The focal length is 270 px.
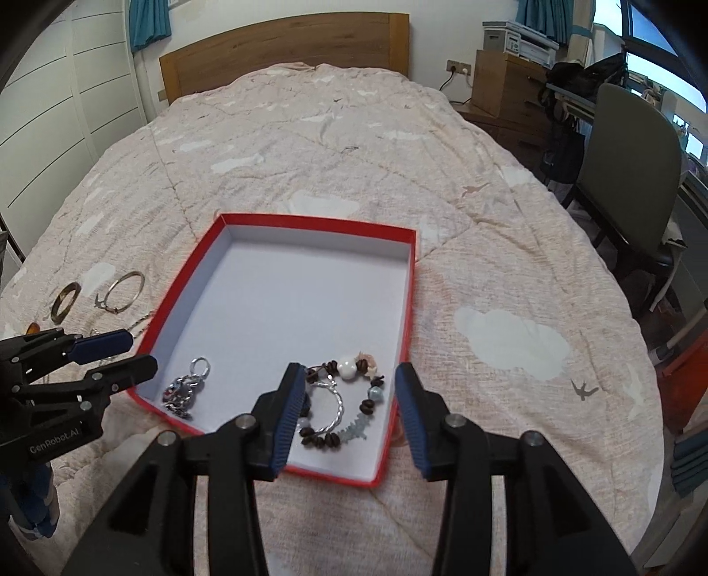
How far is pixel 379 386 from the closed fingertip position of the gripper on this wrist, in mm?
71

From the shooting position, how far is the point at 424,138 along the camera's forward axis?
0.50 metres

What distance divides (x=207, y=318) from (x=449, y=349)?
8.43 inches

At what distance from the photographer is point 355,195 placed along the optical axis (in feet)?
1.12

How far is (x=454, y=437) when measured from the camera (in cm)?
6.6

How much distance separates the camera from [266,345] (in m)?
0.21

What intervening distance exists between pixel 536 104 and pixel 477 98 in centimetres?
40.6

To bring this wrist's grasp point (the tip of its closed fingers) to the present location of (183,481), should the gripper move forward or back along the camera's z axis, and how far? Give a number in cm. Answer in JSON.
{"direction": "back", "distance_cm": 7.7}

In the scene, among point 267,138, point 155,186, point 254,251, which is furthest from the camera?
point 267,138

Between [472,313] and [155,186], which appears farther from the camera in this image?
[155,186]

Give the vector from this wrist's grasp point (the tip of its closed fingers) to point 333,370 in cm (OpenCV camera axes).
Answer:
(-1.3, 1.7, 7.0)

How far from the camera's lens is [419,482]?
0.14m

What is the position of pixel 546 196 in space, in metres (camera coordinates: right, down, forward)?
(0.315, -0.164, 0.329)

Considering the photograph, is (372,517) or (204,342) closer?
(372,517)

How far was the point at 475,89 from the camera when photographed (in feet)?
4.00

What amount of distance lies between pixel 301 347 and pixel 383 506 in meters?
0.14

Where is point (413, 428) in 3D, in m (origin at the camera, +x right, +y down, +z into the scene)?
(0.020, 0.042, 0.079)

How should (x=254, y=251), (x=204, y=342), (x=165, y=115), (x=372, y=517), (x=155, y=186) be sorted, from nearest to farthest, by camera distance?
(x=372, y=517) < (x=204, y=342) < (x=254, y=251) < (x=155, y=186) < (x=165, y=115)

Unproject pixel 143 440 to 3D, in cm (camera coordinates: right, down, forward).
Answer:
(-17.0, 11.7, 15.2)

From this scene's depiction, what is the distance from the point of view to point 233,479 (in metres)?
0.05

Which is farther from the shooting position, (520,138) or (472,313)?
(520,138)

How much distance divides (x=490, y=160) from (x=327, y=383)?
0.47 meters

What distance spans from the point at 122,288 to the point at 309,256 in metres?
0.25

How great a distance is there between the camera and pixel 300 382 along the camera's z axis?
10.7cm

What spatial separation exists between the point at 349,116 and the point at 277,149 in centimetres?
28.5

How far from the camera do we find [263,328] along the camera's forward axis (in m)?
0.22

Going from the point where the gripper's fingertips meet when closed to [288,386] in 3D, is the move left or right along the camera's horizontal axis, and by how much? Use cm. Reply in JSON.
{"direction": "left", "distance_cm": 2.4}
